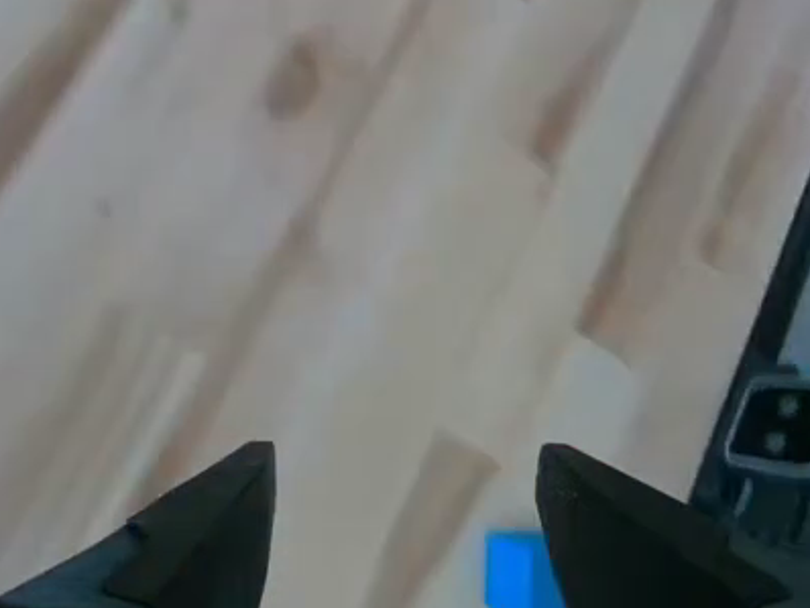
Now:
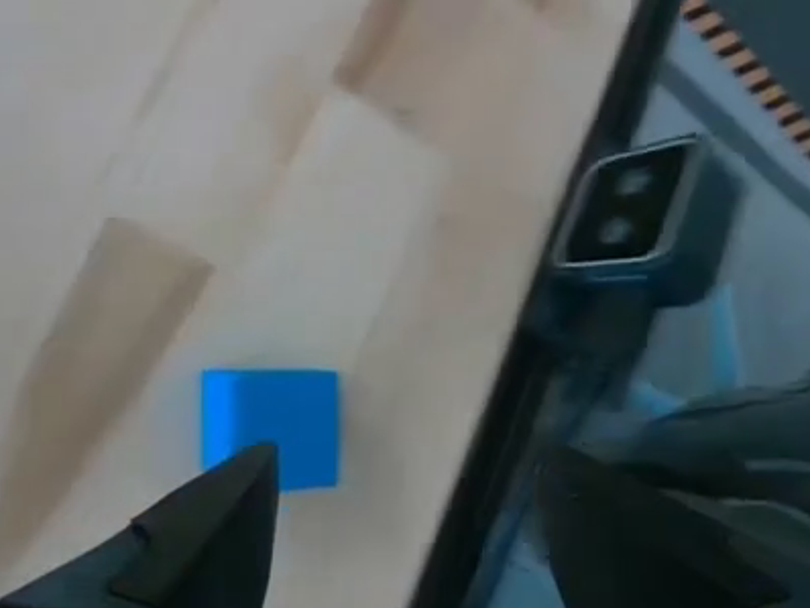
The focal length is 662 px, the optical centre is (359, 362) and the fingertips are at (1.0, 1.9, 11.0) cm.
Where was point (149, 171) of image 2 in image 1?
[460, 399]
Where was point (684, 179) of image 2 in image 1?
out of view
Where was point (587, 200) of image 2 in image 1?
[749, 409]
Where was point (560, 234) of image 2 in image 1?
[728, 431]
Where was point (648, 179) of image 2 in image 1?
[799, 405]
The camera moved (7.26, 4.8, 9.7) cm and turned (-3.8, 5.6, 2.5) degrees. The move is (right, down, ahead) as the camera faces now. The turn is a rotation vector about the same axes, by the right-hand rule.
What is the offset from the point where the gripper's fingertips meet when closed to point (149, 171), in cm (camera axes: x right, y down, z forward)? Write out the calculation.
In image 1: (460, 399)
Lens distortion: small
Without the rotation = (460, 399) rotated by (3.8, -5.6, -2.5) degrees = (395, 352)
Parallax in x = 395 - 149 = 246 px
Pixels from centre = 395 - 359 = 36 px
Depth = (focal length * move right - pixels from centre * move ahead) / parallax = (662 * 7.26 - 36 * 9.7) / 246 = (4806.12 - 349.2) / 246 = 4456.92 / 246 = 18.1 cm
Right of the camera = (x - centre x) * depth / focal length = (149 - 359) * 18.1 / 662 = -5.7 cm
Down from the camera = (y - centre y) * depth / focal length = (171 - 362) * 18.1 / 662 = -5.2 cm
From the fingertips = (right, down, depth) - fingertips = (-5.7, -5.2, 18.1) - (1.0, 1.9, 11.0) = (-6.7, -7.1, 7.1) cm
If I closed now, would that point be between the fingertips? no
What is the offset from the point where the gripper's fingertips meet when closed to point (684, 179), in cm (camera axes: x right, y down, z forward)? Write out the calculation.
In image 1: out of view, so can't triangulate
Estimated depth ≈ 18.8 cm
Right of the camera = (x - centre x) * depth / focal length = (684 - 359) * 18.8 / 662 = 9.2 cm
Down from the camera = (y - centre y) * depth / focal length = (179 - 362) * 18.8 / 662 = -5.2 cm
From the fingertips = (right, down, depth) - fingertips = (9.2, -5.2, 18.8) - (1.0, 1.9, 11.0) = (8.2, -7.1, 7.8) cm
If I closed now, would that point be between the fingertips? no
